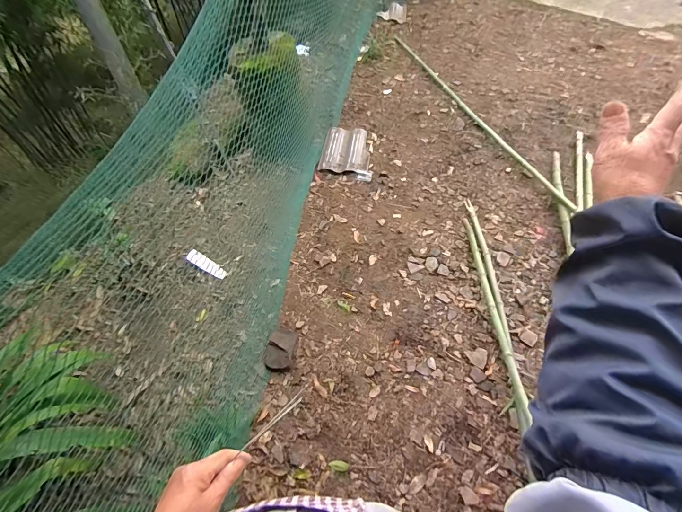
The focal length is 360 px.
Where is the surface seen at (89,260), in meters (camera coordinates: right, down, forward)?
(-1.112, 0.022, 1.573)

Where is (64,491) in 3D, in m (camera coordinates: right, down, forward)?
(-0.766, 0.651, 0.983)

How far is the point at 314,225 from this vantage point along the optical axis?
72.95 inches

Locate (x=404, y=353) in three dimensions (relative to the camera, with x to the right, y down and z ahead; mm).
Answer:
(243, 371, 1359)

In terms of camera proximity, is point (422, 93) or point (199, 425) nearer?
point (199, 425)

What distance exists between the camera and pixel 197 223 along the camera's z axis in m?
1.933

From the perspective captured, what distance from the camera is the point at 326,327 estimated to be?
146.9 centimetres

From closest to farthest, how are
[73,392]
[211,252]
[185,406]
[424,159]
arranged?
[73,392] < [185,406] < [211,252] < [424,159]

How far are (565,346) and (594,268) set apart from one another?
7.4 cm

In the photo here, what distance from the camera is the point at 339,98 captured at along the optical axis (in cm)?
243.7

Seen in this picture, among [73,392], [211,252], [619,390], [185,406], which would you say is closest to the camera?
[619,390]

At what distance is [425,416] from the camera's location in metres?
1.225

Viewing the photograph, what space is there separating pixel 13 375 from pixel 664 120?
1706 mm

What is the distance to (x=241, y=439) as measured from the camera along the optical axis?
46.45 inches

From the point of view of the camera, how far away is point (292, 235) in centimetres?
173.3

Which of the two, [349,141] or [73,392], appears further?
[349,141]

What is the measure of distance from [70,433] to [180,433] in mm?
320

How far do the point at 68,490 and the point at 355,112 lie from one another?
7.537ft

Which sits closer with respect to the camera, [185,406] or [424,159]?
[185,406]

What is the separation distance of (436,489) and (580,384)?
3.433 ft

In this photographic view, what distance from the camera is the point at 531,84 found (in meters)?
2.368

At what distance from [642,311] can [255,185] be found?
1986mm

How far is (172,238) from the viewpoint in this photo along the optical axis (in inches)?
71.82
